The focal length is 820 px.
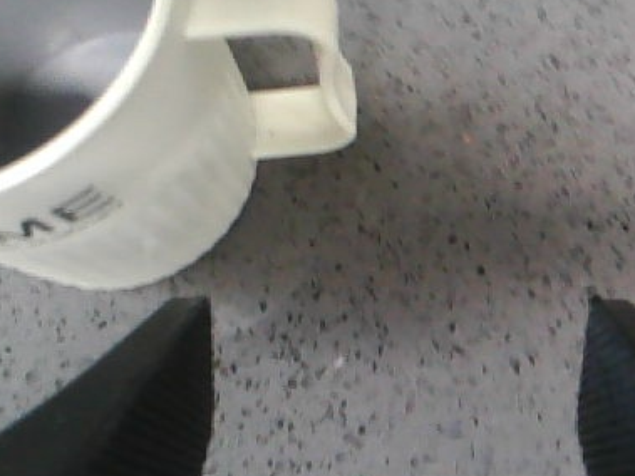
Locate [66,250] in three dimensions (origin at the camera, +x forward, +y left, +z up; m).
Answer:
(0.175, 0.051, -0.002)

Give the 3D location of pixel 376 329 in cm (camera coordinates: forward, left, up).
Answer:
(22.1, -1.6, -2.4)

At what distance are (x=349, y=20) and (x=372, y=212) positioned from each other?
0.194 feet

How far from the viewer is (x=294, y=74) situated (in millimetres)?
240

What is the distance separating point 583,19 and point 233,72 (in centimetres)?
10.9

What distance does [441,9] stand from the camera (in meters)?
0.238

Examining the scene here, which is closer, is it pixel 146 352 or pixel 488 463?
pixel 146 352

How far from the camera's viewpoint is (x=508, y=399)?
0.213 meters

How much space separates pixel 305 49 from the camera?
9.49 inches

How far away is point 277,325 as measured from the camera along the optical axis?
0.738 ft

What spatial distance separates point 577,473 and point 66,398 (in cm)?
15.4

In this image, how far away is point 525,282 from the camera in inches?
8.60

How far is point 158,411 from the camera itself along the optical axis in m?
0.097

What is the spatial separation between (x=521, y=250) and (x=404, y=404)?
0.051 meters

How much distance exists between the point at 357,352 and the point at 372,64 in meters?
0.082

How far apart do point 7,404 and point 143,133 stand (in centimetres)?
11.0

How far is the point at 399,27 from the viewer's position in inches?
9.40

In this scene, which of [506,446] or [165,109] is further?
[506,446]

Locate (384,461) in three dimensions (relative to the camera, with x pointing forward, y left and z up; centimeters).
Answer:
(21.4, -1.7, -5.6)

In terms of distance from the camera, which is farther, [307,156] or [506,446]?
[307,156]

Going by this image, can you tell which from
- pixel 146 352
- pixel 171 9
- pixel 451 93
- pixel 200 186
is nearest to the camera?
pixel 146 352

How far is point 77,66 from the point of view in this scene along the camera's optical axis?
25.1 centimetres

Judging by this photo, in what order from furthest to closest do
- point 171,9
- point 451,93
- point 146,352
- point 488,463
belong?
point 451,93, point 488,463, point 171,9, point 146,352
